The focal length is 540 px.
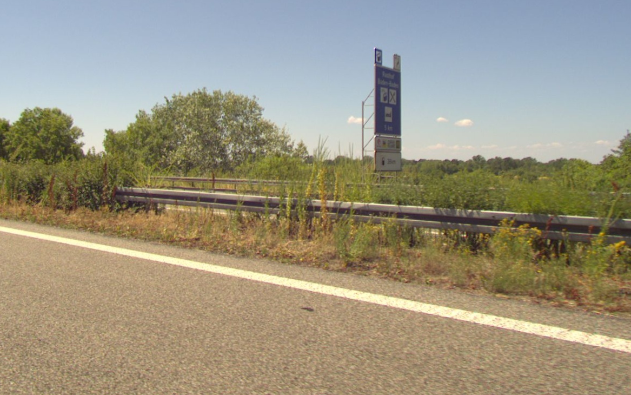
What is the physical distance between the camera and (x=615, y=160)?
30414 mm

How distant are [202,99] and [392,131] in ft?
80.8

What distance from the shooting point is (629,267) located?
627 centimetres

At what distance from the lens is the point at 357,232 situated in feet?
28.3

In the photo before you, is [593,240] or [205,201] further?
[205,201]

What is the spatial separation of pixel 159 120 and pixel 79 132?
26057mm

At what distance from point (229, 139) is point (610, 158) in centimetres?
3283

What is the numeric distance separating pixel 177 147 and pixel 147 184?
130 ft

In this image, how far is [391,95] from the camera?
31010 mm

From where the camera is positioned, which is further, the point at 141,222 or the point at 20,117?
the point at 20,117

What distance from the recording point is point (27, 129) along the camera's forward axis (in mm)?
60122

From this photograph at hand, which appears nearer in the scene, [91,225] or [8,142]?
[91,225]

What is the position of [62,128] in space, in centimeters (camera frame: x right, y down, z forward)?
(-3064, -800, 6176)

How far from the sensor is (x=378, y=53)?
29797mm

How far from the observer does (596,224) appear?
6.91 metres

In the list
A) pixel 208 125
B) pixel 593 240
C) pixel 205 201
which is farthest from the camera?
pixel 208 125

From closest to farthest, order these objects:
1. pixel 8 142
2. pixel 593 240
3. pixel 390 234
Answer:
pixel 593 240 → pixel 390 234 → pixel 8 142

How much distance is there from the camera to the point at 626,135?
30417 mm

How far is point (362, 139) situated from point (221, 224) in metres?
20.6

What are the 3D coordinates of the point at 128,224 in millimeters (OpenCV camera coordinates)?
(-3801, 551, 10647)

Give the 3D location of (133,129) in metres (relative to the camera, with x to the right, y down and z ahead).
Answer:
(-18.56, -6.73, 52.75)

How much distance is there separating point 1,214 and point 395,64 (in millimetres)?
23722

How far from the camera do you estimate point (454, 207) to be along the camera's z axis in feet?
26.1
